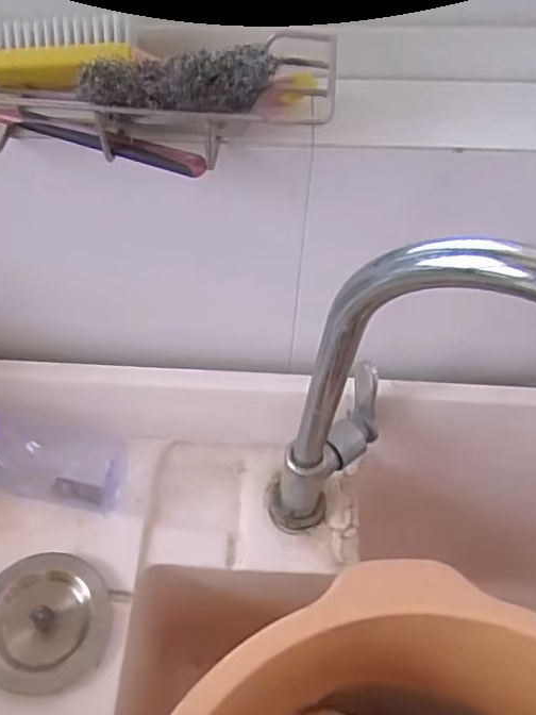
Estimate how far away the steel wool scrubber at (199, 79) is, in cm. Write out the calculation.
Endpoints: (77, 83), (296, 59)
Actual size ≈ 10.0 cm
Apparent size = √((296 - 77)² + (83 - 59)²) = 220 px
Focal length ≈ 630 px
Depth = focal length · actual size / apparent size = 630 · 10.0 / 220 = 28.6 cm
